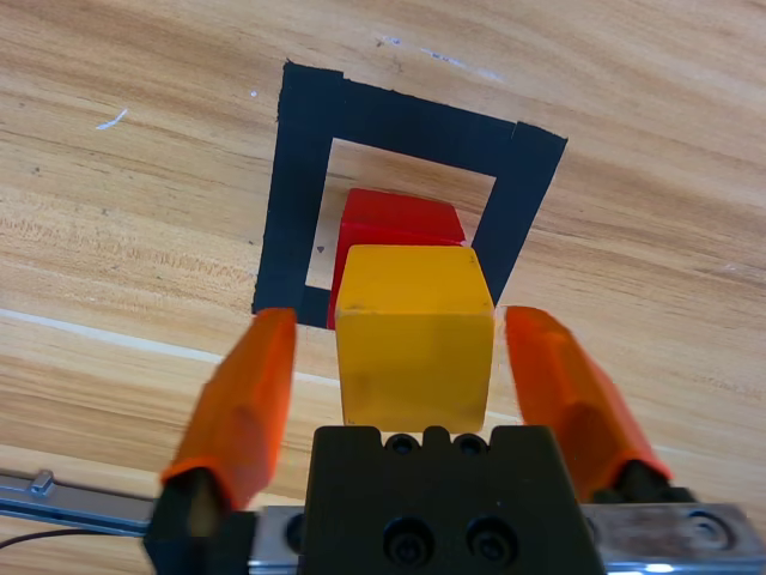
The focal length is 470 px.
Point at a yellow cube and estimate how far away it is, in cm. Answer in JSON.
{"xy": [415, 310], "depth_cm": 11.1}
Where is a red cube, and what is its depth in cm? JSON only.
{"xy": [381, 218], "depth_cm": 15.4}
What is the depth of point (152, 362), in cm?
22.2
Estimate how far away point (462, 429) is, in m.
0.12
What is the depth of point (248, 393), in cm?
10.3
